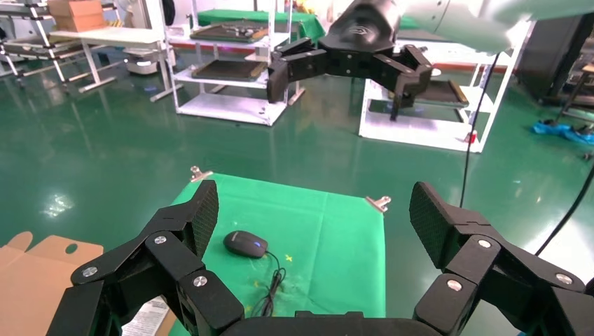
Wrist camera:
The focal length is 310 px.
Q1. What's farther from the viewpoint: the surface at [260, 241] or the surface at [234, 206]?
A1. surface at [234, 206]

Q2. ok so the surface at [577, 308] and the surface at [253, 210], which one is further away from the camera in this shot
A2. surface at [253, 210]

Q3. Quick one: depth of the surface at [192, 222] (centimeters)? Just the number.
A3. 11.9

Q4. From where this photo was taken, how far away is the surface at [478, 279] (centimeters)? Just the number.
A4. 8.8

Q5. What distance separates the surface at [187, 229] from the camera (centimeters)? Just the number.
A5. 11.9

